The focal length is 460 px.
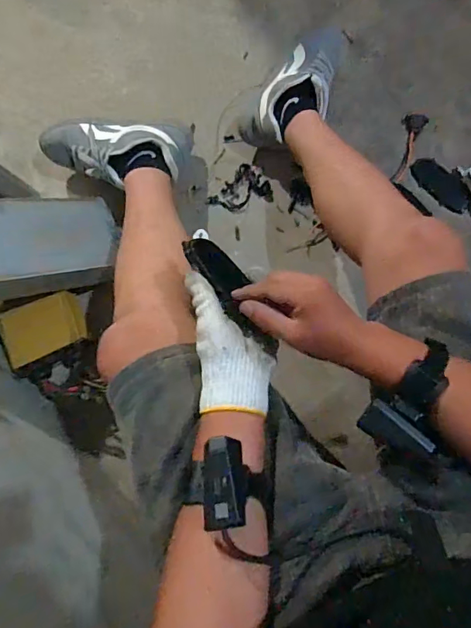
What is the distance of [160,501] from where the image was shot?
0.48 meters

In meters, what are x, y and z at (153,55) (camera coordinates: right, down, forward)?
(-0.172, -0.542, 0.947)

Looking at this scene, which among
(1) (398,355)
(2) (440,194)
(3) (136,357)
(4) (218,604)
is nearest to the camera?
(4) (218,604)

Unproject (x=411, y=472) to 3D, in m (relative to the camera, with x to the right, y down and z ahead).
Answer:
(0.172, 0.152, 0.449)

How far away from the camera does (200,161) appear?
0.89m

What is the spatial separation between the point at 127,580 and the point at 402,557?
375 millimetres

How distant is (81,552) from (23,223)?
46.2 cm

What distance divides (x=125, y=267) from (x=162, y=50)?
569 mm

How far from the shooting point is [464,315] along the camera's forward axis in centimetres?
46.8

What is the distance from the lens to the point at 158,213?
28.38 inches

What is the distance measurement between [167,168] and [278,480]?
0.56 metres

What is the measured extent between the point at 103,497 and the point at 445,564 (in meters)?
0.52

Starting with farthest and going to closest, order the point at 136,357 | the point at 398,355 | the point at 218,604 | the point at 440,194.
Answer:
the point at 440,194 > the point at 136,357 > the point at 398,355 > the point at 218,604

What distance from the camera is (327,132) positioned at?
0.71 metres

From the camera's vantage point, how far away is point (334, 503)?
0.46 metres

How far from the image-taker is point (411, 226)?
52.7 cm

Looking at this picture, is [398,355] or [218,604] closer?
[218,604]

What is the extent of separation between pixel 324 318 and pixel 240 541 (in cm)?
21.2

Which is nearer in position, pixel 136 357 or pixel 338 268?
pixel 136 357

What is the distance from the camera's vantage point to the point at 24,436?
0.71m

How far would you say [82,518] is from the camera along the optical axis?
0.67 m

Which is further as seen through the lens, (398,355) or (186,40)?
(186,40)

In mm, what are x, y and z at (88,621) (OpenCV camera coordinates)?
(-156, 330, 557)
